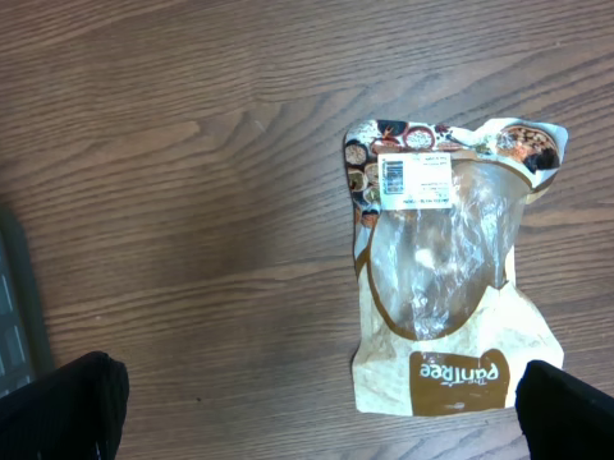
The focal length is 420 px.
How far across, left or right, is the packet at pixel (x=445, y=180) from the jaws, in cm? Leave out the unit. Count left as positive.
-8.7
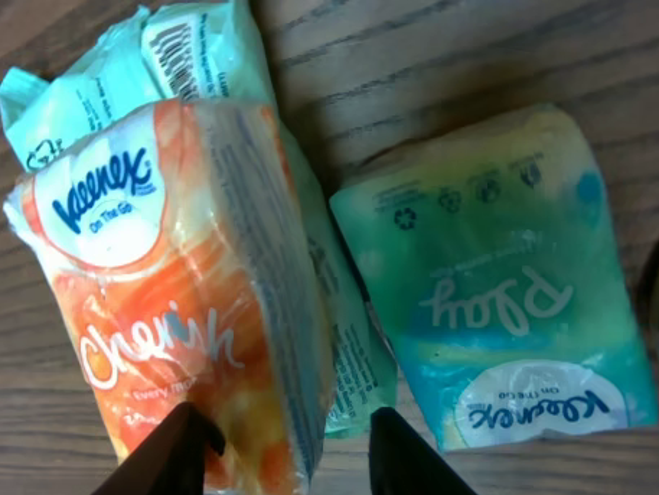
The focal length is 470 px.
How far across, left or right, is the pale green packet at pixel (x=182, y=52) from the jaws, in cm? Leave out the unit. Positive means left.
2.6
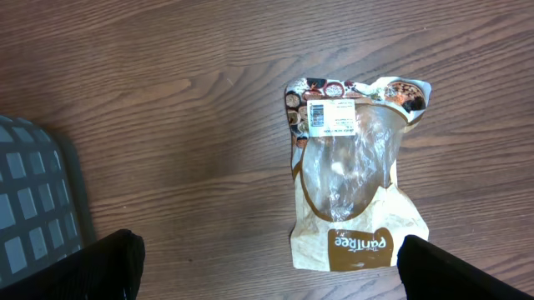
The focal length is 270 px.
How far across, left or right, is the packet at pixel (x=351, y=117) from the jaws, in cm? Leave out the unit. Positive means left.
-8.7
